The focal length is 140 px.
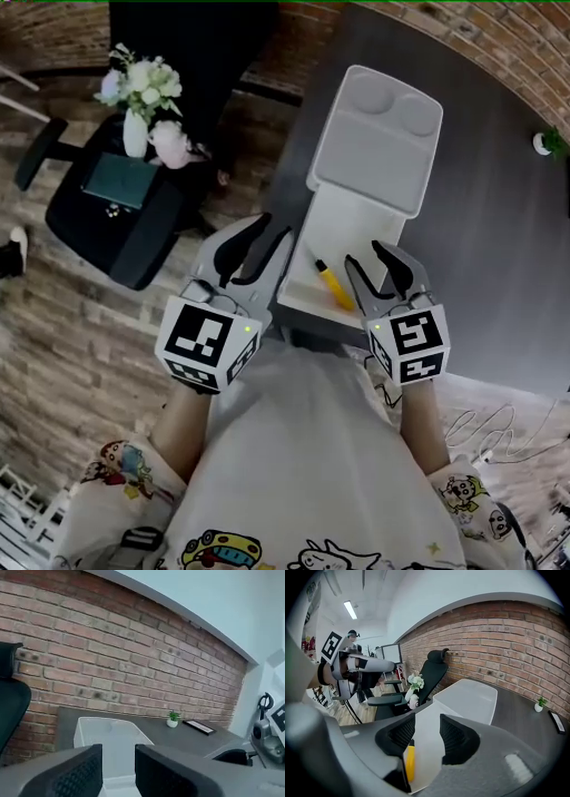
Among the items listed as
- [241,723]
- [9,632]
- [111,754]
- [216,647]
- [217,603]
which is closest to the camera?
[111,754]

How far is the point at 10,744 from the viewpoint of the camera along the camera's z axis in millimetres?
531

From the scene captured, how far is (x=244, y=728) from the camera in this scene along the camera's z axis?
4.608ft

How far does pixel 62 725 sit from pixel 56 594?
1.918 ft

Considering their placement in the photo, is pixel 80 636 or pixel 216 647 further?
pixel 216 647

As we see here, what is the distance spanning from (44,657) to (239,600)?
1411 millimetres

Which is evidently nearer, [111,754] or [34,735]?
[111,754]

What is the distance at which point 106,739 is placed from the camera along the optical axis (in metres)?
0.345

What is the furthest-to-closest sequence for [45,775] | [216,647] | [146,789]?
[216,647] > [146,789] > [45,775]

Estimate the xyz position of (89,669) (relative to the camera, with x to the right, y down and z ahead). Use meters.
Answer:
(-0.259, -0.068, 0.672)

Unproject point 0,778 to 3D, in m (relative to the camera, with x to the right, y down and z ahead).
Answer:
(-0.067, 0.049, 0.043)

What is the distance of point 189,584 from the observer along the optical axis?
70.5 centimetres

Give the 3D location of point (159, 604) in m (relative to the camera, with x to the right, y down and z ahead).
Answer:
(0.108, -0.459, 0.786)

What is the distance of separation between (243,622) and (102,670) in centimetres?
117.6

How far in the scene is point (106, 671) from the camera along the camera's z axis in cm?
71.9

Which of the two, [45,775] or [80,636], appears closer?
[45,775]

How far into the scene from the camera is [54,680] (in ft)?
1.967

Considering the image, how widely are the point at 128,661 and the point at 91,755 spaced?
700 millimetres

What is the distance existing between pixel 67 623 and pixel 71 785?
2.231 ft

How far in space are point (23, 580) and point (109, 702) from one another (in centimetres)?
75.0

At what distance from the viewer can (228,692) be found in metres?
1.352

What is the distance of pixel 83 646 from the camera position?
635 millimetres

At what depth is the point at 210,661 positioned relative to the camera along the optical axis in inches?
43.89
